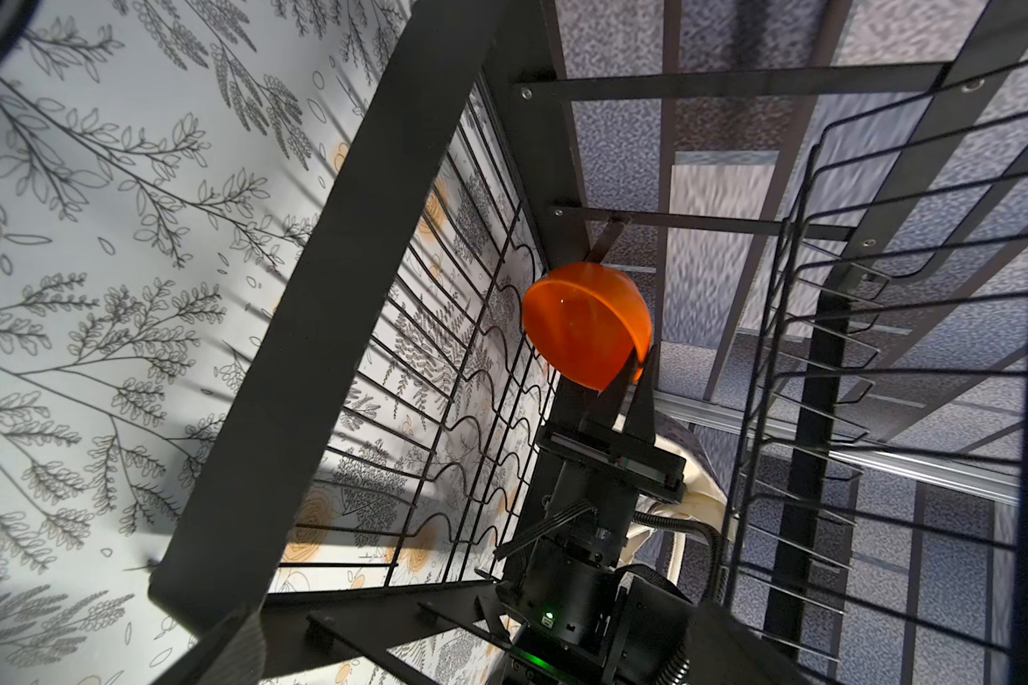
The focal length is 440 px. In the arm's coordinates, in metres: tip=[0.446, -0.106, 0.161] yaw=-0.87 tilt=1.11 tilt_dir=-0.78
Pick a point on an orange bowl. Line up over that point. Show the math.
Orange bowl: pixel (584, 326)
Going straight down, the gripper lands at: (119, 462)
Gap right in the image ≈ 0.291 m
Gap up in the image ≈ -0.019 m, ignoring height (the point only appears above the landing spot because of the viewpoint)
Image right, in the arm's axes = (cos(yaw), sin(yaw)) = (cos(-0.87), sin(-0.87)) = (0.645, -0.764)
Image up, in the arm's axes = (-sin(yaw), cos(yaw)) = (0.764, 0.645)
Move = gap right · image right + gap up · image up = 0.291 · (0.645, -0.764) + (-0.019) · (0.764, 0.645) = (0.173, -0.235) m
Goal = tip + move = (0.446, -0.106) + (0.173, -0.235) = (0.619, -0.341) m
Distance to move = √(0.173² + (-0.235)²) = 0.292 m
Lined up before the move (within 0.02 m)? 0.292 ≥ 0.02, so no
